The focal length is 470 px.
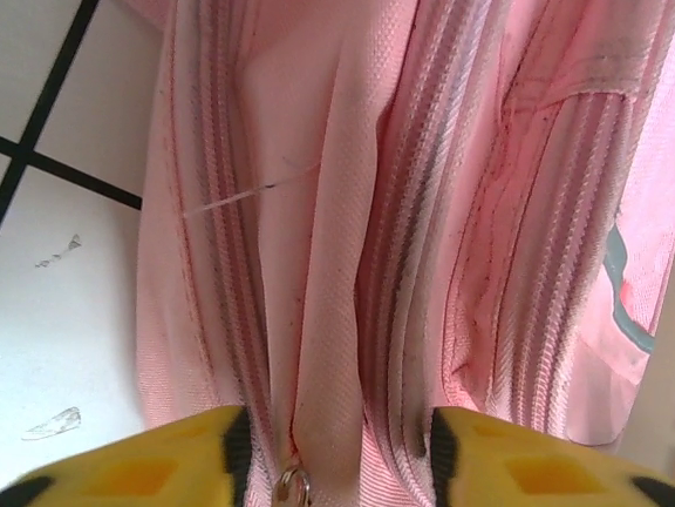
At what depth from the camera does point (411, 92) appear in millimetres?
81

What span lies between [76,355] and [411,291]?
0.356 feet

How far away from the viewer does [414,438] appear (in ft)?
0.289

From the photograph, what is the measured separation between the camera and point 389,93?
8.1cm

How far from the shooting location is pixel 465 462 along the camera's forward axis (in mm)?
70

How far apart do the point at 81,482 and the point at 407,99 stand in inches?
3.05

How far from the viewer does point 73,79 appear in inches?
4.99

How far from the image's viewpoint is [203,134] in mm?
109

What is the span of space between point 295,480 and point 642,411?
2.415 feet

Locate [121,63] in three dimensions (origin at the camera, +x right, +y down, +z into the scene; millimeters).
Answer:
(-63, -55, 135)

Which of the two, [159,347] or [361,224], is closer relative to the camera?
[361,224]

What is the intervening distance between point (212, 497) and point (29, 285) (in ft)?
0.310

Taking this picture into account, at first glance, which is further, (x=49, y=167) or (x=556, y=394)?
(x=49, y=167)

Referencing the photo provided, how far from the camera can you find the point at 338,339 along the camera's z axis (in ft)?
0.273

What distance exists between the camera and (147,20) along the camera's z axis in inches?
5.43

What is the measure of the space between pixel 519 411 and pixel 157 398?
9.7 centimetres

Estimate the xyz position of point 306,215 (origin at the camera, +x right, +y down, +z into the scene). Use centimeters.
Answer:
(-0.6, -0.7, 9.1)

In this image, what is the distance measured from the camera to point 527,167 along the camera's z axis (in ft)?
0.324

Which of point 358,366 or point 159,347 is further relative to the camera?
point 159,347

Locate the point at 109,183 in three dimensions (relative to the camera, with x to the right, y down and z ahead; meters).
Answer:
(-0.068, -0.021, 0.137)

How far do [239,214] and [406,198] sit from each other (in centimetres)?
4.3
